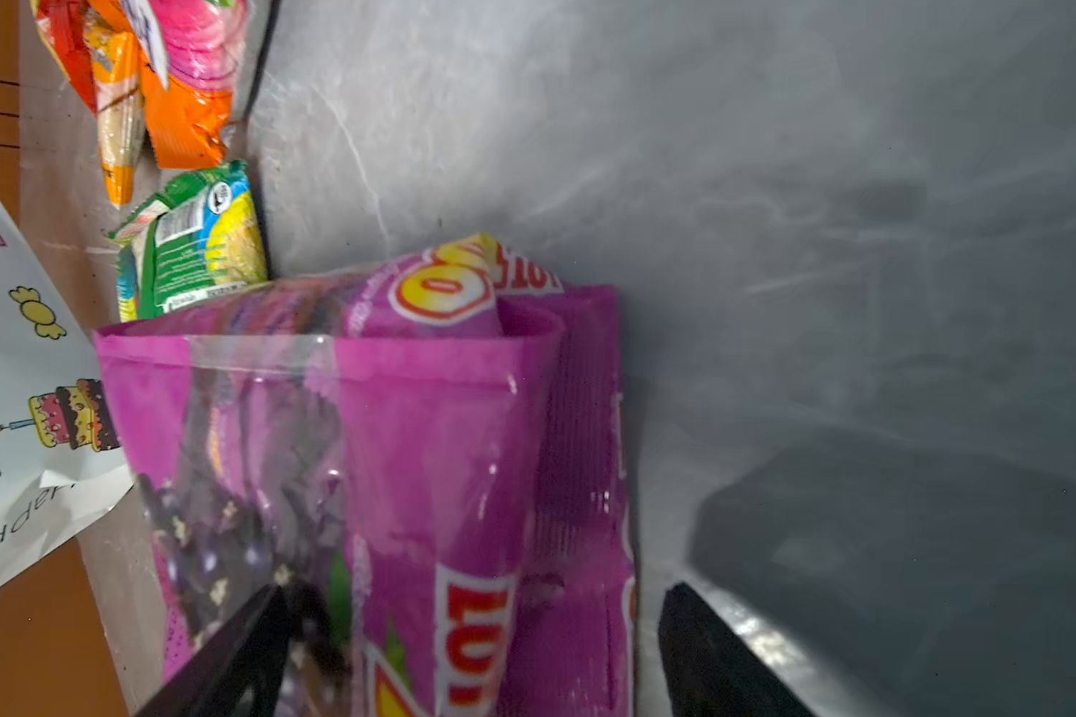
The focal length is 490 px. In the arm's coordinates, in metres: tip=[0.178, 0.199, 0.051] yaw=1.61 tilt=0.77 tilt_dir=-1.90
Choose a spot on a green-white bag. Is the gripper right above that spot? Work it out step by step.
Green-white bag: pixel (194, 245)
Where the gripper would land: (466, 611)
Offset right in the picture ≈ -0.163 m
Offset up in the picture ≈ 0.060 m
Picture right, in the arm's axes = (cos(yaw), sin(yaw)) = (cos(1.61), sin(1.61)) = (-0.039, 0.999)
Picture up, in the arm's axes = (-sin(yaw), cos(yaw)) = (-0.999, -0.039)
Move = offset right * picture right + offset up * picture up = -0.163 * (-0.039, 0.999) + 0.060 * (-0.999, -0.039) = (-0.054, -0.165) m
Goal = tip + move = (0.178, 0.199) + (-0.054, -0.165) = (0.124, 0.034) m
Length of the move = sqrt((-0.054)^2 + (-0.165)^2) = 0.174 m
Lined up (within 0.02 m)? 0.174 >= 0.02, so no
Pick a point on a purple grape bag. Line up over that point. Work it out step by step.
Purple grape bag: pixel (396, 475)
Where the gripper would land: (466, 611)
Offset right in the picture ≈ -0.001 m
Offset up in the picture ≈ 0.033 m
Picture right, in the arm's axes = (cos(yaw), sin(yaw)) = (cos(1.61), sin(1.61)) = (-0.039, 0.999)
Picture up, in the arm's axes = (-sin(yaw), cos(yaw)) = (-0.999, -0.039)
Move = offset right * picture right + offset up * picture up = -0.001 * (-0.039, 0.999) + 0.033 * (-0.999, -0.039) = (-0.033, -0.002) m
Goal = tip + move = (0.178, 0.199) + (-0.033, -0.002) = (0.145, 0.197) m
Length of the move = sqrt((-0.033)^2 + (-0.002)^2) = 0.033 m
Lined up before the move (within 0.02 m)? 0.033 >= 0.02, so no
